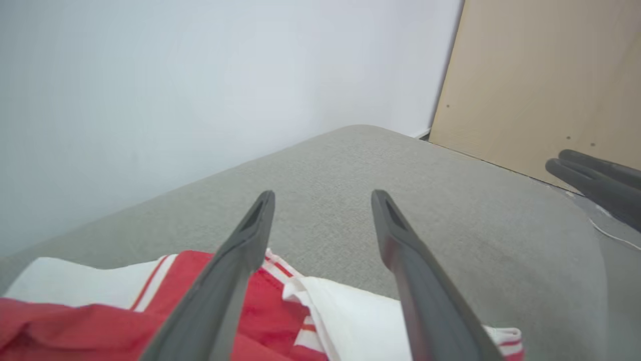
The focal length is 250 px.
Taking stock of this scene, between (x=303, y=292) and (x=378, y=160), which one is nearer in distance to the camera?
(x=303, y=292)

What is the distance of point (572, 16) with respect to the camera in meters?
0.737

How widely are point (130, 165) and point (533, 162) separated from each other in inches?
52.47

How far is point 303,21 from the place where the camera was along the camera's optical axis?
546 millimetres

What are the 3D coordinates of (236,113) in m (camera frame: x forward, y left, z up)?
(0.520, 0.185, 0.167)

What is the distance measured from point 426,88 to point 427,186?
2.948 feet

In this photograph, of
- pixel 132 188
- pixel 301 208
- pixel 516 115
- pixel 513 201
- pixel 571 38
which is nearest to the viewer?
pixel 301 208

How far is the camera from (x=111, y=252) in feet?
0.749

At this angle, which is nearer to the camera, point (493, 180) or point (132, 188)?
point (493, 180)

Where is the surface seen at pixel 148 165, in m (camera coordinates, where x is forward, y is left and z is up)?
(0.437, 0.320, 0.046)

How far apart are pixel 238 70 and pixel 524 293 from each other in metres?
0.567

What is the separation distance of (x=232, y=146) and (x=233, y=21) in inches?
9.54

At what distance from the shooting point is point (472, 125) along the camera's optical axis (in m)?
1.073

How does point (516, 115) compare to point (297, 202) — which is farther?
point (516, 115)

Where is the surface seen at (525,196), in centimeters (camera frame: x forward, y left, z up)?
(36.1, -30.9, -0.9)

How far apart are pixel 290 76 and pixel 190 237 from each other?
0.465 metres

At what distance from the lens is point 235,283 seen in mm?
72

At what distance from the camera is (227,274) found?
0.230ft

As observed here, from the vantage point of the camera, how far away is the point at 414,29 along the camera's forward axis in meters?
0.845

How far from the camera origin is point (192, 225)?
26.3cm

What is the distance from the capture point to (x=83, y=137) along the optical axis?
0.355m

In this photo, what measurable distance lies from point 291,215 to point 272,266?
77mm

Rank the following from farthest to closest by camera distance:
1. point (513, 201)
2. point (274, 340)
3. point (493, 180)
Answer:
point (493, 180)
point (513, 201)
point (274, 340)
